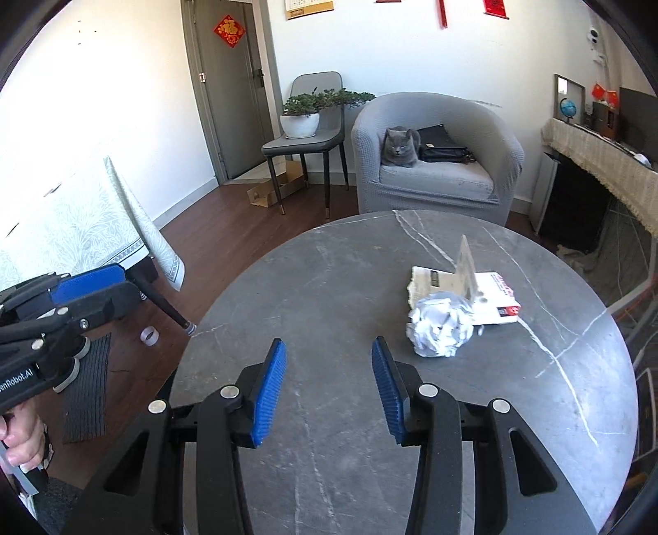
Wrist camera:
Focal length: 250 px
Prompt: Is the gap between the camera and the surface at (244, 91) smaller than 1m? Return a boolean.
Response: false

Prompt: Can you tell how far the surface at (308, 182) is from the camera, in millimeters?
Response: approx. 1717mm

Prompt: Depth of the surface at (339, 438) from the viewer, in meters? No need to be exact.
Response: approx. 0.14m

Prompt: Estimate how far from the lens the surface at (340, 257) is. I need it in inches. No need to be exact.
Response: approx. 11in

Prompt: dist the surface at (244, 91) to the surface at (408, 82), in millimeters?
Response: approx. 1733mm

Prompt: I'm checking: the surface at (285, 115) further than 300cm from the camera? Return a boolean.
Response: false

